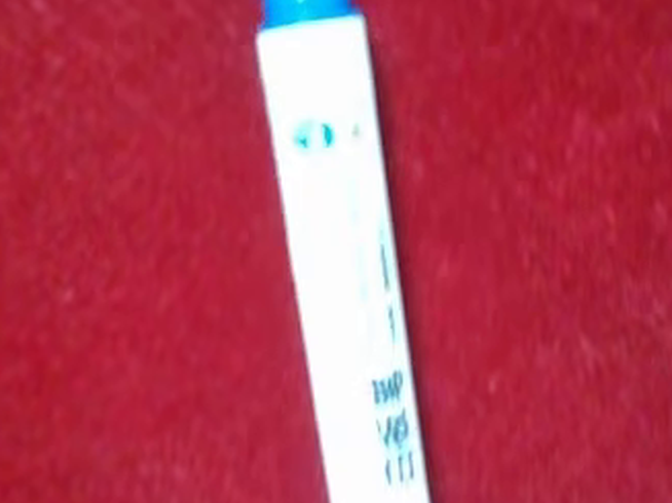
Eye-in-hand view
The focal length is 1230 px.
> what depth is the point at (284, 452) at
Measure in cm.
20.4cm
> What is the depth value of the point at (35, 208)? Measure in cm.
19.3cm
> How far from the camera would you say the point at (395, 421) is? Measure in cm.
19.0cm
